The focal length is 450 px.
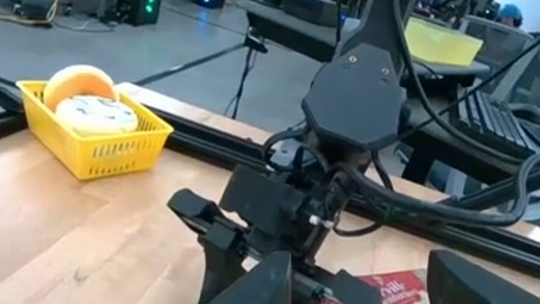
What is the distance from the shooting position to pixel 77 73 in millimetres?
548

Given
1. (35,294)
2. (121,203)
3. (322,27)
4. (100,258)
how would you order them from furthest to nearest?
(322,27) > (121,203) > (100,258) > (35,294)

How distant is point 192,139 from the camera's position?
0.62 m

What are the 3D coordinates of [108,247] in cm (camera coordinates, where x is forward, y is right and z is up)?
(40.6, -14.0, -8.4)

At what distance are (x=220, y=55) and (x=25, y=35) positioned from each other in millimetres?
1535

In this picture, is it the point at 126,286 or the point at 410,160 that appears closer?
the point at 126,286

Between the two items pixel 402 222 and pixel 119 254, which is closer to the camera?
pixel 119 254

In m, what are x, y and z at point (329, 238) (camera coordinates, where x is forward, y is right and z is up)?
(0.505, 0.068, -0.098)

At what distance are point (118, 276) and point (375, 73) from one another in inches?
10.19

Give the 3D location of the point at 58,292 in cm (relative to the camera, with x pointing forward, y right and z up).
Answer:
(34.7, -15.7, -10.5)

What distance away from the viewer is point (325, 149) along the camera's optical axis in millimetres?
287

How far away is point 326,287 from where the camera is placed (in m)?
0.29

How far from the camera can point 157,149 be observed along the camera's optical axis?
0.53m

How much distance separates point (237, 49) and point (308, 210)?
4.49 m

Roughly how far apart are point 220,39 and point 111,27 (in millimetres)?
1116

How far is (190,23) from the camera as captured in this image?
540.8cm

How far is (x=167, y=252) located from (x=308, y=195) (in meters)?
0.19

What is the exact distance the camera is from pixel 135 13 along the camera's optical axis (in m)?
4.72

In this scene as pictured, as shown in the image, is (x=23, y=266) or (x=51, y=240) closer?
(x=23, y=266)

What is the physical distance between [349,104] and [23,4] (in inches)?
169.66

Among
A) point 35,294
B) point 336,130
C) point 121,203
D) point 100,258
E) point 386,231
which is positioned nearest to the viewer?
point 336,130

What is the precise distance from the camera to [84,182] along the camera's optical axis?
49.0 centimetres

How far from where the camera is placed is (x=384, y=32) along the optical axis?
36.9cm
